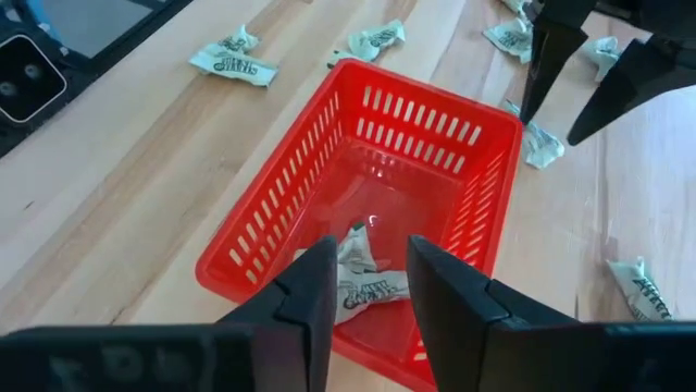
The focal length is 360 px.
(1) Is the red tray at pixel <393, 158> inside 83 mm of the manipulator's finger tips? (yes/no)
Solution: No
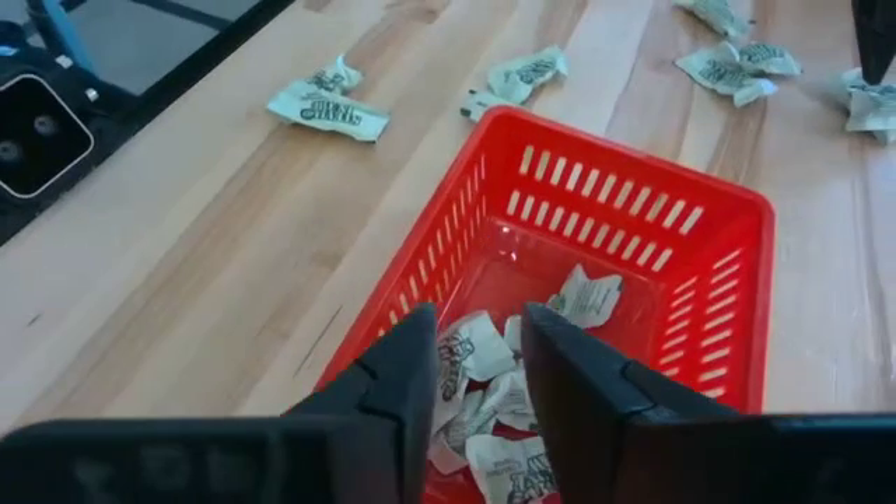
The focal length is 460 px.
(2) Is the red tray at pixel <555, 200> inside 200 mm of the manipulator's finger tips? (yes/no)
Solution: Yes
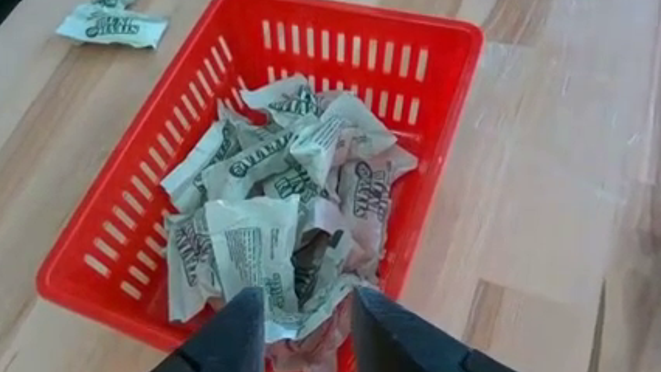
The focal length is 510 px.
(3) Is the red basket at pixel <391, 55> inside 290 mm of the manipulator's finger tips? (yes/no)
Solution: Yes
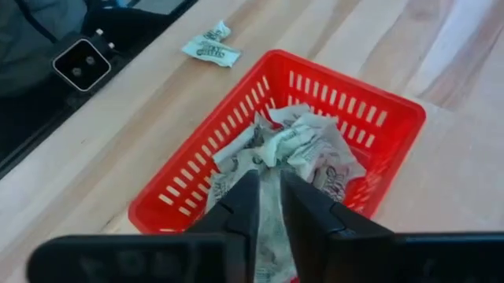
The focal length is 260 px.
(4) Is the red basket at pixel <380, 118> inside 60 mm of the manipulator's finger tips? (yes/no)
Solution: No
